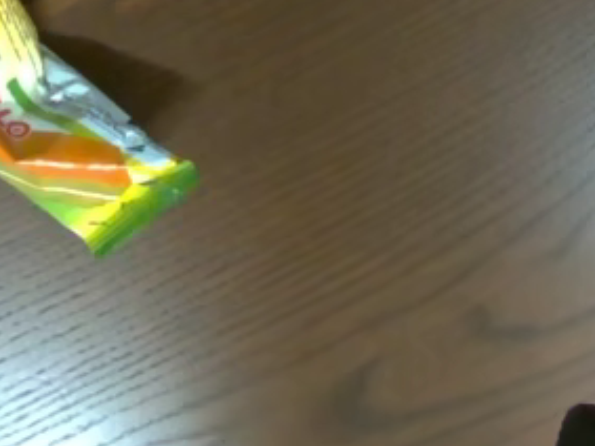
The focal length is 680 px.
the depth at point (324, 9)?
26.2 centimetres.

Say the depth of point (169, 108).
25.0 centimetres.

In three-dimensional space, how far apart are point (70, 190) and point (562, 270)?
23.8 centimetres.

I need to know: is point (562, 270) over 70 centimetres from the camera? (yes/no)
No.

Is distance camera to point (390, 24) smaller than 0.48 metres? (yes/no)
Yes.

